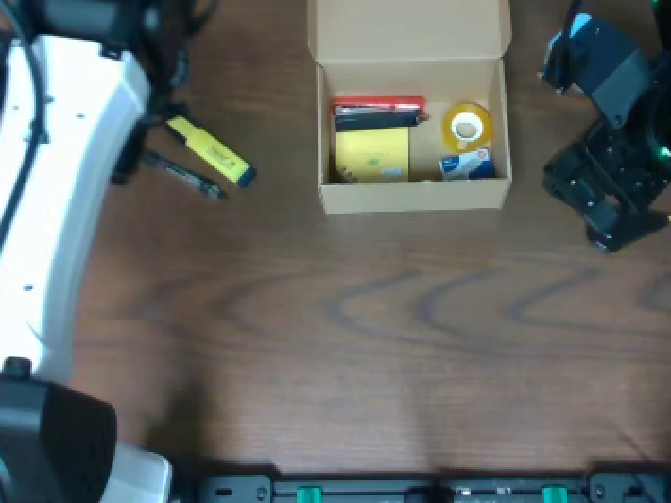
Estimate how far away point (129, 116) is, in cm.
49.6
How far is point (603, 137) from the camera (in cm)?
59.9
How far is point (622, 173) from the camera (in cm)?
60.1
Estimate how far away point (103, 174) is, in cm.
48.1
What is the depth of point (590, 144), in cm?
59.5
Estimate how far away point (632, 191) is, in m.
0.602
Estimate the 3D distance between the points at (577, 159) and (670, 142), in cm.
7.3
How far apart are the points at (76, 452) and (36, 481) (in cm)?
2.2
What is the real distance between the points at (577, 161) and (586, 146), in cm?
2.1
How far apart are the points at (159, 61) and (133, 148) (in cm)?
14.7
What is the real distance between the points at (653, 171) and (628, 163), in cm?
1.8
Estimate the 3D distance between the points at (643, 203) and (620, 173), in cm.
2.7
